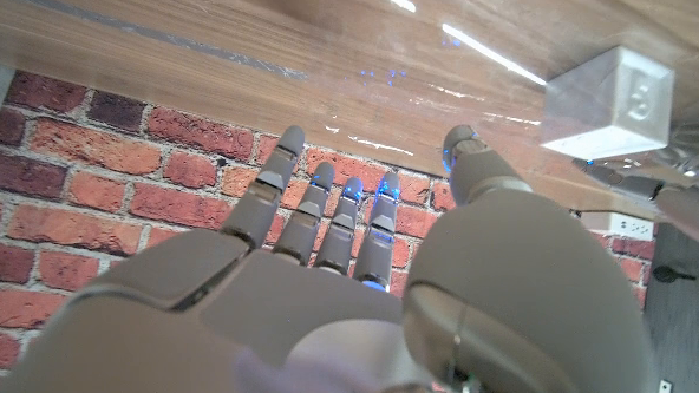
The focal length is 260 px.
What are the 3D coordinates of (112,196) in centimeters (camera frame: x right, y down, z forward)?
(-42.5, 0.1, 47.5)

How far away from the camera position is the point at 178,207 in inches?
19.66

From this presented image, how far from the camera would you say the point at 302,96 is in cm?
34.4

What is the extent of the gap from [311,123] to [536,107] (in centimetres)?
30.5

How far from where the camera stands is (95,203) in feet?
1.54

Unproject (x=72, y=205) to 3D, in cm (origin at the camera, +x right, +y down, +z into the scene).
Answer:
(-48.3, 1.6, 46.2)

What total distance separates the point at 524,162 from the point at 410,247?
0.27 m

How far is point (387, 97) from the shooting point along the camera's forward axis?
0.993 feet

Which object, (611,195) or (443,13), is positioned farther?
(611,195)

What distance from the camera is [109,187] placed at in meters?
0.47

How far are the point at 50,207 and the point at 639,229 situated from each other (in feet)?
4.02

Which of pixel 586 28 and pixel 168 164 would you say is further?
pixel 168 164

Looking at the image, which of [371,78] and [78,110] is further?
[78,110]

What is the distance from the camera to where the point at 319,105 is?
1.192 feet

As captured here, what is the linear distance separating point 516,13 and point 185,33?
0.915 ft

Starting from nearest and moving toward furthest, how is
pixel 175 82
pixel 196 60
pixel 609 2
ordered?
pixel 609 2
pixel 196 60
pixel 175 82

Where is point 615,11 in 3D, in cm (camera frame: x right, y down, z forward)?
(15.3, -9.8, 15.3)

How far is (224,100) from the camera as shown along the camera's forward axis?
16.17 inches

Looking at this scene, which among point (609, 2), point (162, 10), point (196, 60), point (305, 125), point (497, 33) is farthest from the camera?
point (305, 125)

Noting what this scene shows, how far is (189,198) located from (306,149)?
240mm

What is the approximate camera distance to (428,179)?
60.1cm

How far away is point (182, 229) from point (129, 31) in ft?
1.07

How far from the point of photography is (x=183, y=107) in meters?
0.48
